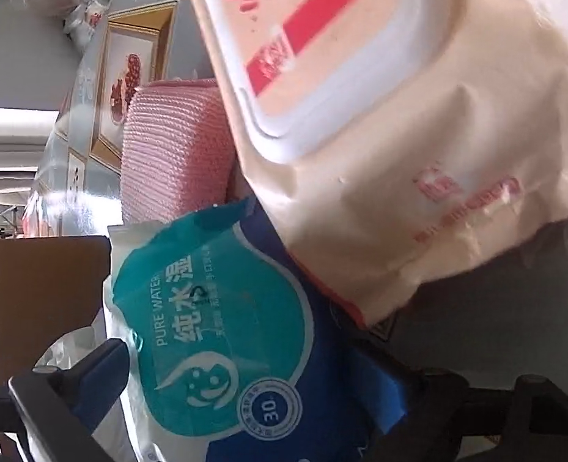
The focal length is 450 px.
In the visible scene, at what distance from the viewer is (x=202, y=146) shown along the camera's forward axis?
219 mm

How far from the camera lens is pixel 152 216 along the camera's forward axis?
0.241 metres

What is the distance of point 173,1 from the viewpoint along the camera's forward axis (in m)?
0.288

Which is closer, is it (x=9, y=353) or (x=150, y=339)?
(x=150, y=339)

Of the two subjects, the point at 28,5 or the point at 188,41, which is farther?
the point at 28,5

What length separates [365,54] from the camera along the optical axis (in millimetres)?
106

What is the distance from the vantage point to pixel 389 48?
0.100 metres

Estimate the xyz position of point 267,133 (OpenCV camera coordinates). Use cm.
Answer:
(-0.5, -2.9, 13.7)

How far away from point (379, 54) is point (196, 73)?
18.7 centimetres

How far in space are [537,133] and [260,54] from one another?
84mm

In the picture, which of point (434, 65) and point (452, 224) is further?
point (452, 224)

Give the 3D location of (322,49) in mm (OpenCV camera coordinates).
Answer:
(11, -48, 116)

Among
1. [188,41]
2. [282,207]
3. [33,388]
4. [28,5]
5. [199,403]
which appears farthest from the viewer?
[28,5]

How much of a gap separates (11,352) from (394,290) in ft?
0.965

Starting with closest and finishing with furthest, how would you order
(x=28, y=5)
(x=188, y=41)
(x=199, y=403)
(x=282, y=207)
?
(x=199, y=403) → (x=282, y=207) → (x=188, y=41) → (x=28, y=5)

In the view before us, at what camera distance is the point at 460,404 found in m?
0.080

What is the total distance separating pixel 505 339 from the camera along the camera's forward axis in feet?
0.424

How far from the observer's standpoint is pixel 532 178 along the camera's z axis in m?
0.103

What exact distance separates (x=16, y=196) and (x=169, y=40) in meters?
1.739

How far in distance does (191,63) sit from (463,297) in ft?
0.699

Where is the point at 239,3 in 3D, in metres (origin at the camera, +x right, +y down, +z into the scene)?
(-0.013, -0.076, 0.140)

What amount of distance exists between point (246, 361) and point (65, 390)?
0.152 feet

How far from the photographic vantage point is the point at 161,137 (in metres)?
0.235
